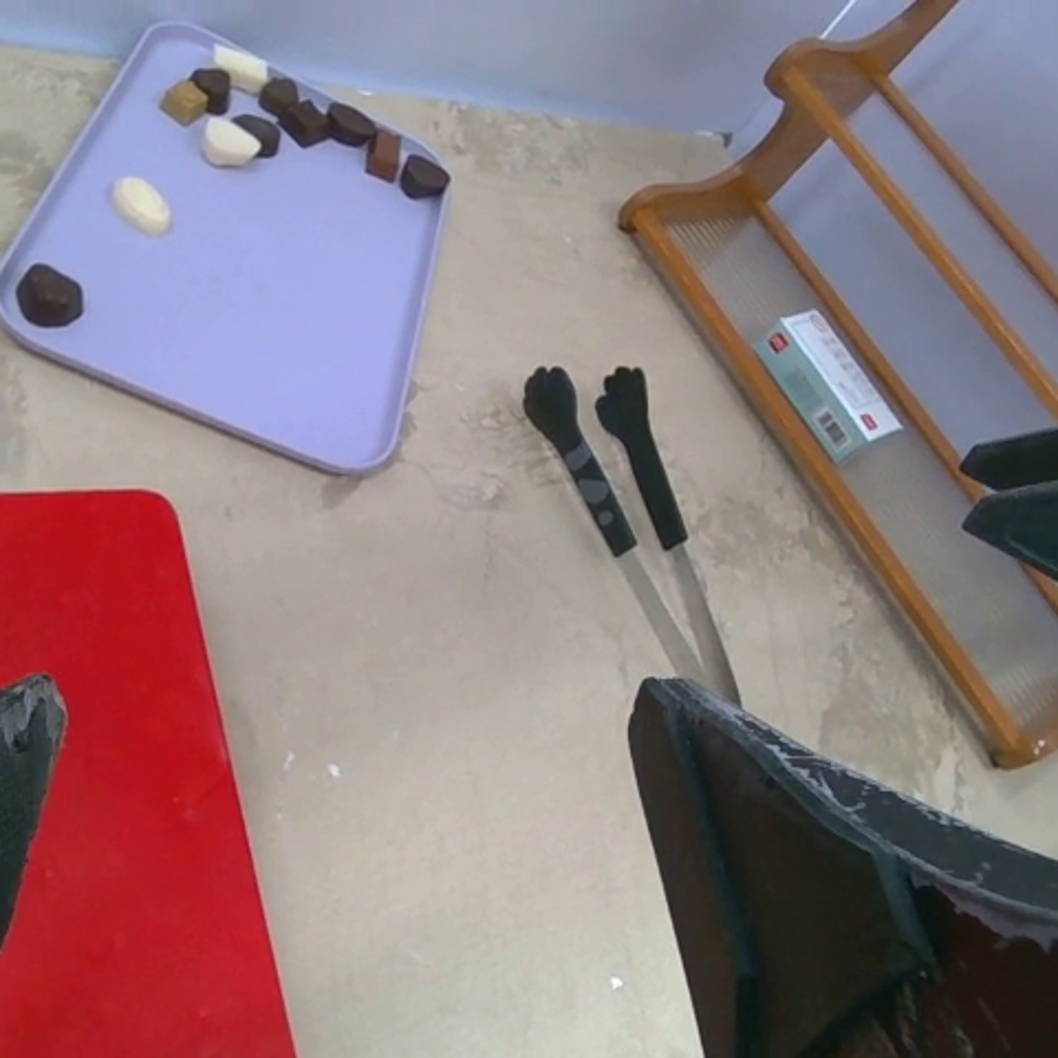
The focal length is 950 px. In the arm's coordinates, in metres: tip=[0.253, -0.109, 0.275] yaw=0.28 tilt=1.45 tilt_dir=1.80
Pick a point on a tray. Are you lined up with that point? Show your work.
Tray: pixel (247, 325)
Going straight down, the gripper lands at: (134, 944)
Error right in the image ≈ 0.015 m
Error up in the image ≈ 0.337 m
Image right, in the arm's axes = (cos(yaw), sin(yaw)) = (cos(0.28), sin(0.28)) = (0.961, 0.276)
Image up, in the arm's axes = (-sin(yaw), cos(yaw)) = (-0.276, 0.961)
Move = error right × image right + error up × image up = 0.015 × (0.961, 0.276) + 0.337 × (-0.276, 0.961) = (-0.079, 0.328) m
New position = tip + move = (0.253, -0.109) + (-0.079, 0.328) = (0.174, 0.219) m
Length of the move = √((-0.079)² + 0.328²) = 0.337 m
Lined up (within 0.02 m)? 0.337 ≥ 0.02, so no
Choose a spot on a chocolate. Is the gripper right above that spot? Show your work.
Chocolate: pixel (47, 287)
Going straight down, the gripper lands at: (134, 944)
Error right in the image ≈ -0.088 m
Error up in the image ≈ 0.301 m
Image right, in the arm's axes = (cos(yaw), sin(yaw)) = (cos(0.28), sin(0.28)) = (0.961, 0.276)
Image up, in the arm's axes = (-sin(yaw), cos(yaw)) = (-0.276, 0.961)
Move = error right × image right + error up × image up = -0.088 × (0.961, 0.276) + 0.301 × (-0.276, 0.961) = (-0.168, 0.265) m
New position = tip + move = (0.253, -0.109) + (-0.168, 0.265) = (0.085, 0.156) m
Length of the move = √((-0.168)² + 0.265²) = 0.314 m
Lined up (within 0.02 m)? 0.314 ≥ 0.02, so no
